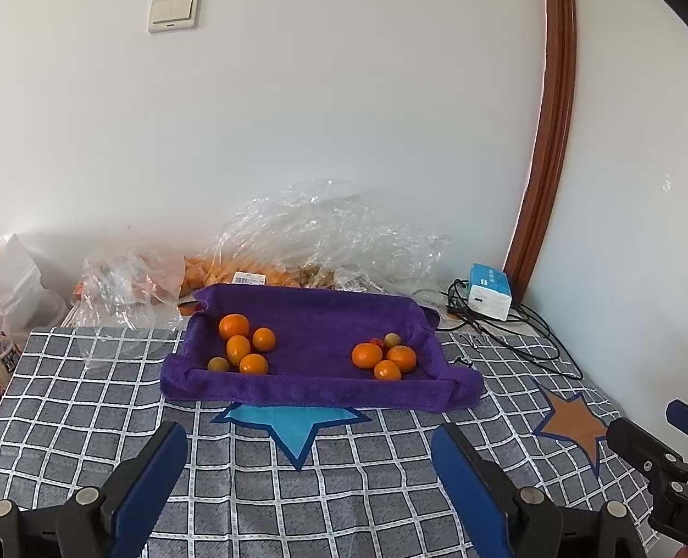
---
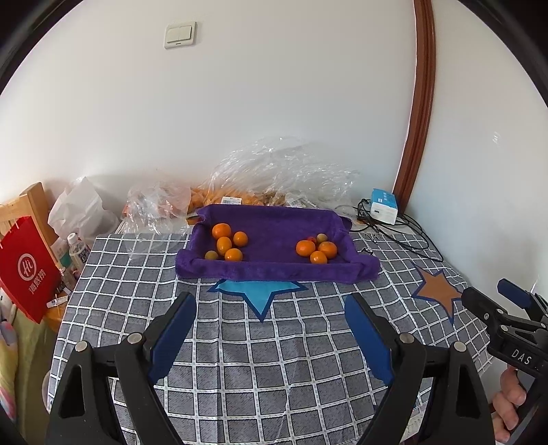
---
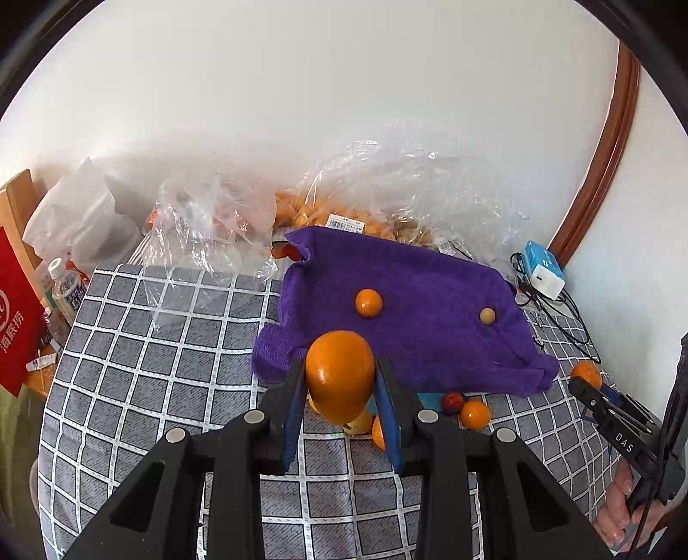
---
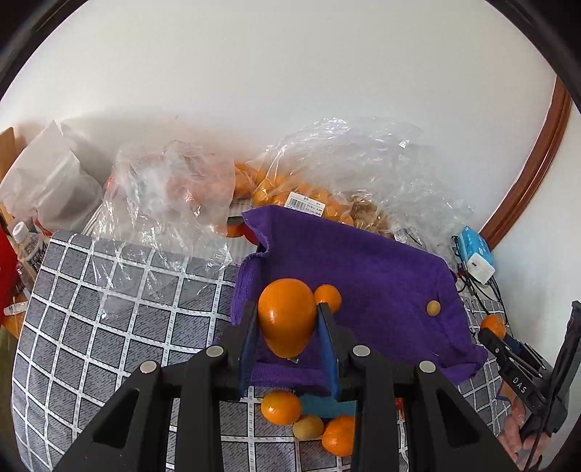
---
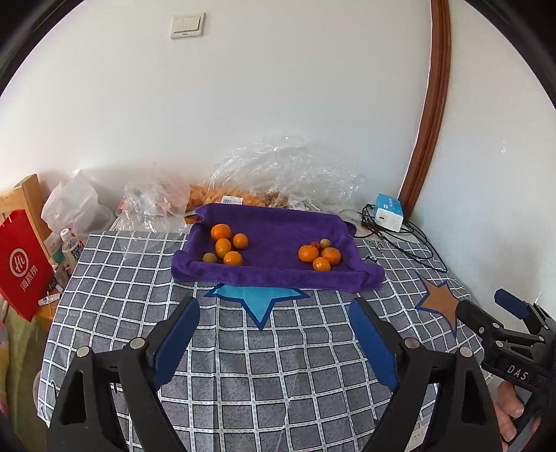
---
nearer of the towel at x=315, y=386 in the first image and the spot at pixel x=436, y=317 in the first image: The towel at x=315, y=386 in the first image
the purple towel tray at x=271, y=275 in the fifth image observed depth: 0.357 m
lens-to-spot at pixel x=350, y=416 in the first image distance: 0.363 m
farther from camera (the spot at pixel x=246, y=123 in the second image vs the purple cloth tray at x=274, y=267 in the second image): The spot at pixel x=246, y=123 in the second image
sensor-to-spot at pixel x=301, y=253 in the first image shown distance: 0.615 m
